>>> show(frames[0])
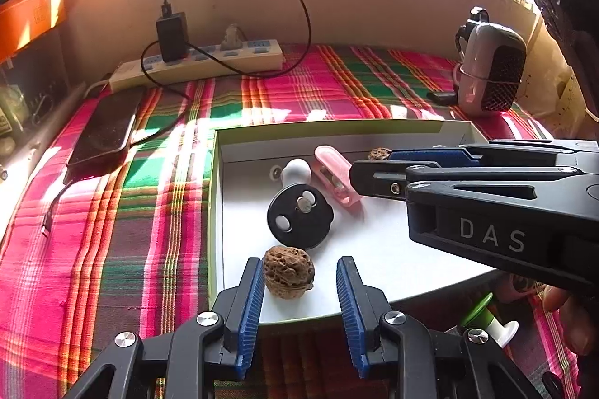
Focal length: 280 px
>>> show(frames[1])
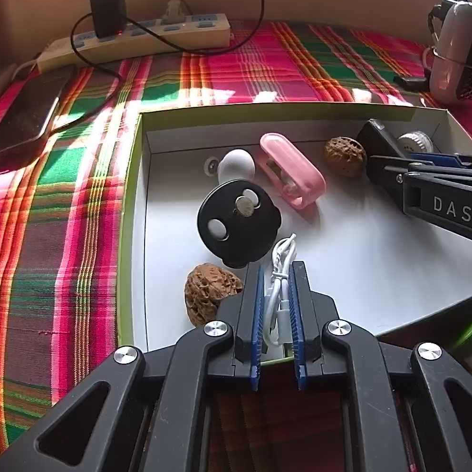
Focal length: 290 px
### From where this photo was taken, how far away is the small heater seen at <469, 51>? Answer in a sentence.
It's about 23.4 cm away.

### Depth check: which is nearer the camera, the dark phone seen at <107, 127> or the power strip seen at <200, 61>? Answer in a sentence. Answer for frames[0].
The closer one is the dark phone.

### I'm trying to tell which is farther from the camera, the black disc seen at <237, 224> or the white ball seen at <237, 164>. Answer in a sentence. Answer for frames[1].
The more distant is the white ball.

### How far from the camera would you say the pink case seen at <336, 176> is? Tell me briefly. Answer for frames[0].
19.1 cm, roughly.

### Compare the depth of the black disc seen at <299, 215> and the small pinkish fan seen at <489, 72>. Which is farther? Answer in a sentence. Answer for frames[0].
The small pinkish fan is more distant.

